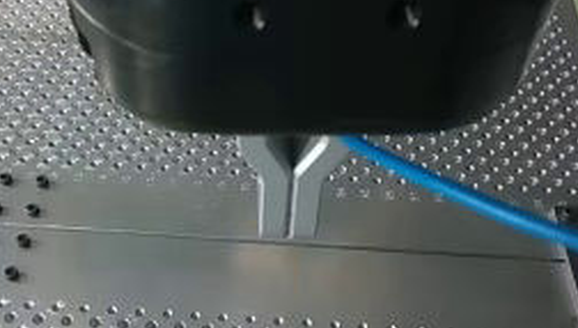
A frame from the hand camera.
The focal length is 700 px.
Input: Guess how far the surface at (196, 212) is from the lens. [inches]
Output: 21.8
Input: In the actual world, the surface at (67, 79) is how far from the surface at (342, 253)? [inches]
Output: 12.3
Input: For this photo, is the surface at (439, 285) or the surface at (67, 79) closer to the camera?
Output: surface at (439, 285)
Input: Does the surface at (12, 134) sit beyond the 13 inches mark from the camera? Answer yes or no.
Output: Yes.
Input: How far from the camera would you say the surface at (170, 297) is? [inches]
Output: 19.7
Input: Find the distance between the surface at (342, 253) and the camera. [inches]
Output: 21.3
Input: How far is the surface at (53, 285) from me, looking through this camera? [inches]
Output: 19.6
